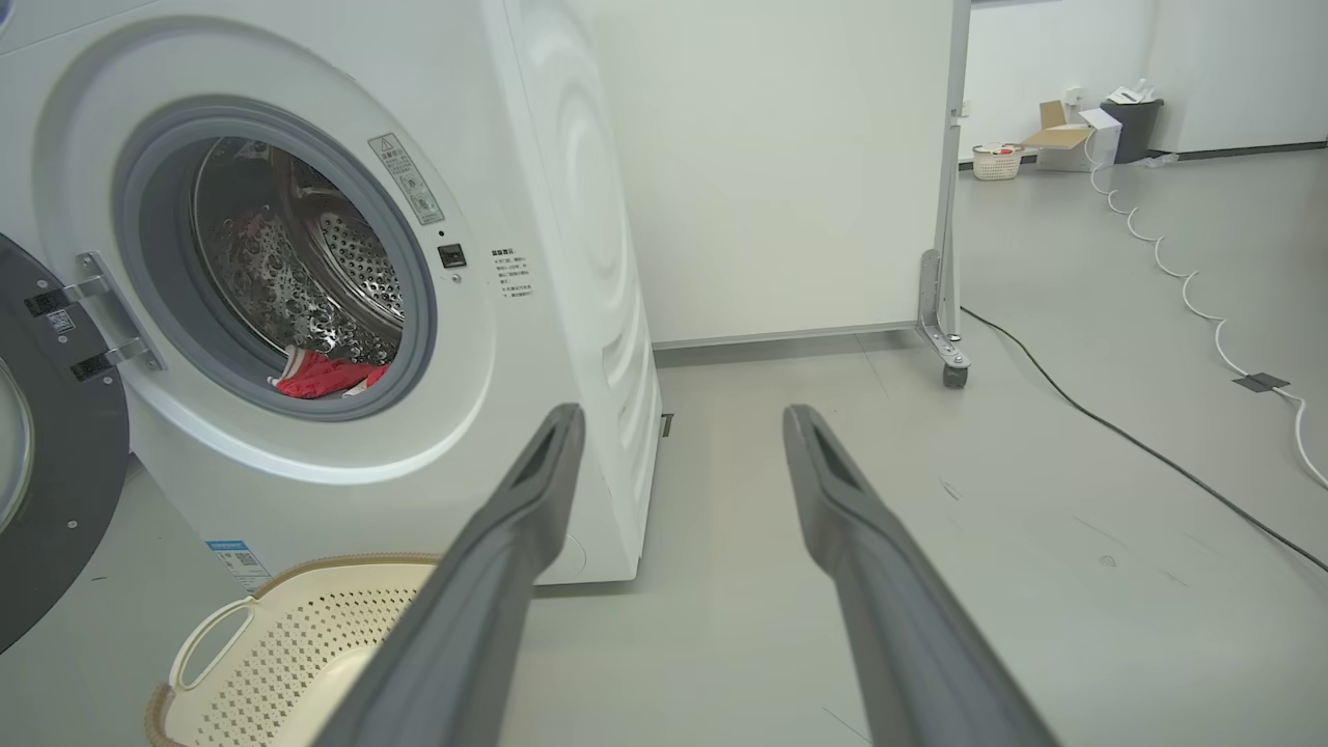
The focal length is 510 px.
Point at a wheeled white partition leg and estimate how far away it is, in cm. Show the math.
Position in the image: (929, 283)
Endpoints: (920, 263), (954, 387)
Size in pixels = sqrt((954 - 920)**2 + (387 - 263)**2) = 129 px
True size ~ 25.9 cm
Distance = focal length * true size / size in pixels = 510 * 25.9 / 129 = 102.4 cm
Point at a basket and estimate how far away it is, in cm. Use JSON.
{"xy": [260, 698], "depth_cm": 52.7}
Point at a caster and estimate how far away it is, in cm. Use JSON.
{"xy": [957, 375], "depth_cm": 96.6}
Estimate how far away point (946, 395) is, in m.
0.97
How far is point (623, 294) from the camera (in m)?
0.74
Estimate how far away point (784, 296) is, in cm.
105.8
